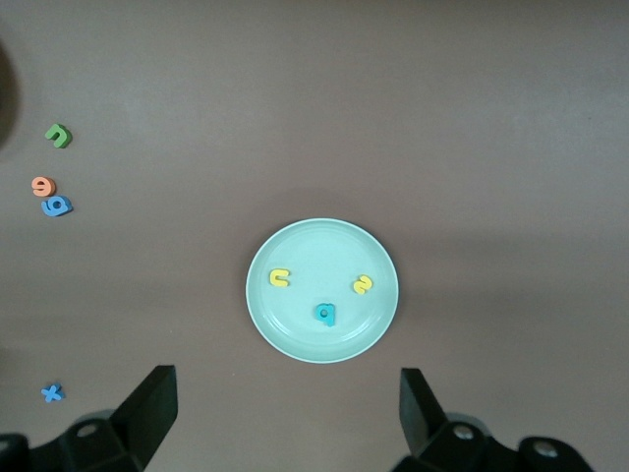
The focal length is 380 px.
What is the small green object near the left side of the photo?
It is a small green letter that looks like an n.

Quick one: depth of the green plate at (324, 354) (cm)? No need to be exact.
Around 52cm

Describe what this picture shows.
A light turquoise plate with three small letters on it sits on a grey-brown surface, with a few more colourful pieces to the left and two black gripper fingers at the bottom.

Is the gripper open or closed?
It is open.

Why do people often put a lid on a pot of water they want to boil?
A lid keeps the heat in, so the water boils faster.

